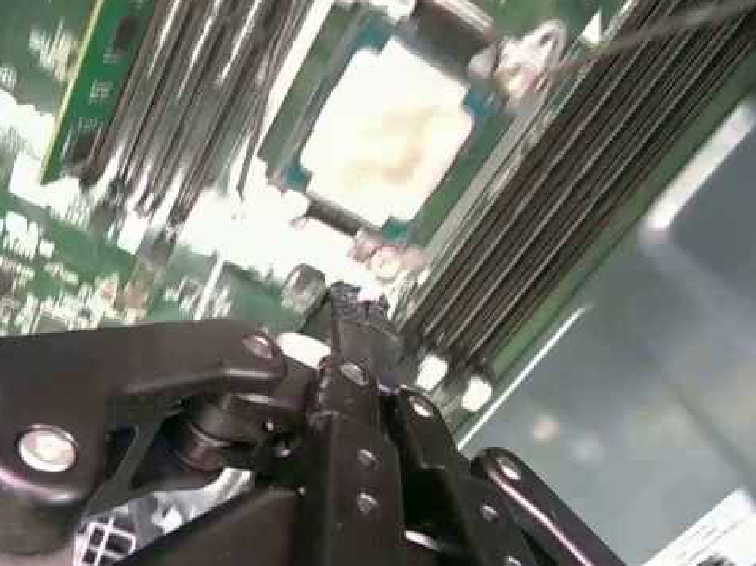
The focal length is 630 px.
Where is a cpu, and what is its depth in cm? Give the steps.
Position in the image: (389, 124)
Endpoints: (343, 207), (430, 64)
Span in pixels = sqrt((430 - 343)^2 + (207 - 64)^2) = 167 px
True span ≈ 4.9 cm
Depth = focal length * true span / span in pixels = 630 * 4.9 / 167 = 18.5 cm
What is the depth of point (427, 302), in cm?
22.9
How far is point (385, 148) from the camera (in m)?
0.20
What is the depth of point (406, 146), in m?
0.20
